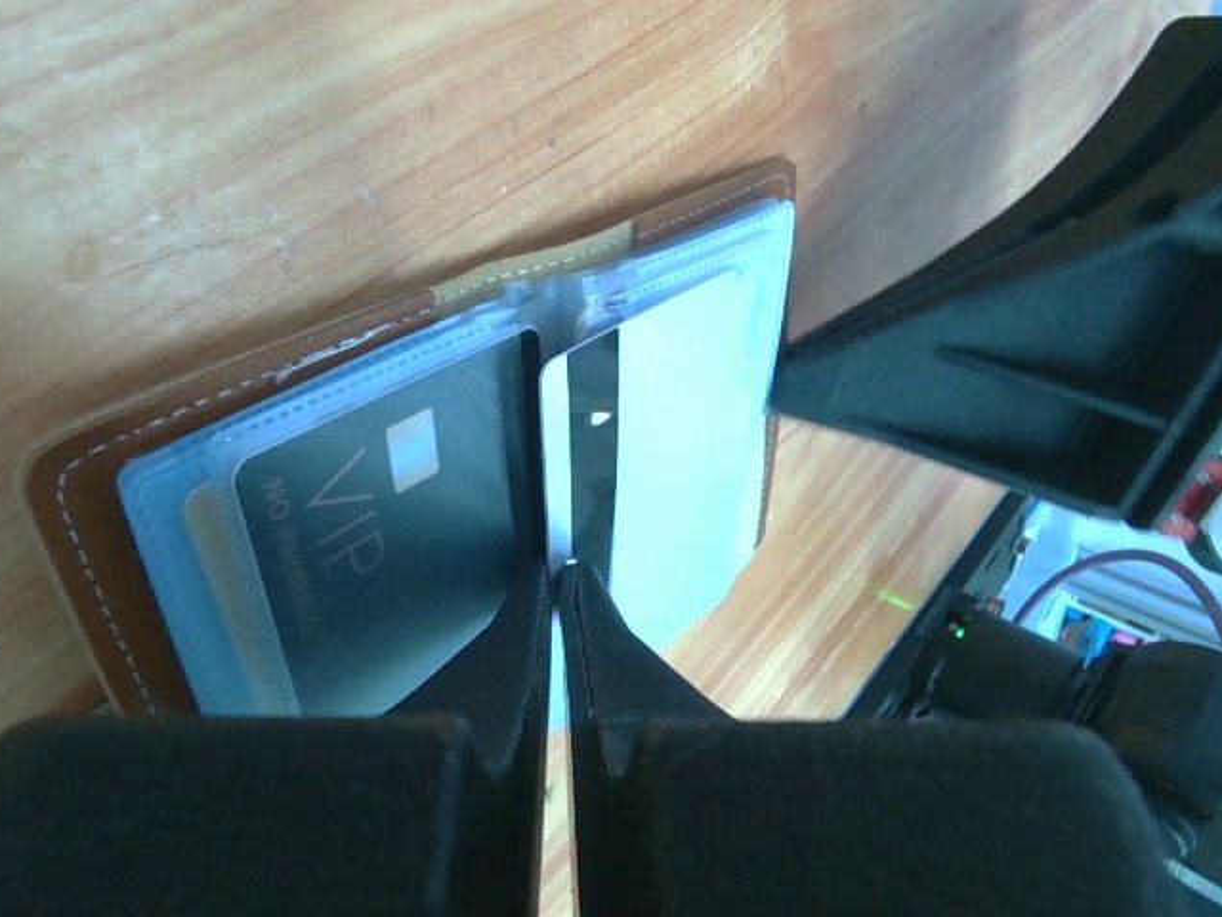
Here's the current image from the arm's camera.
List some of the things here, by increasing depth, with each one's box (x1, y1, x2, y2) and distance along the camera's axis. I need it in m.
- brown leather card holder: [19, 160, 794, 713], 0.093 m
- black VIP card: [233, 332, 542, 716], 0.121 m

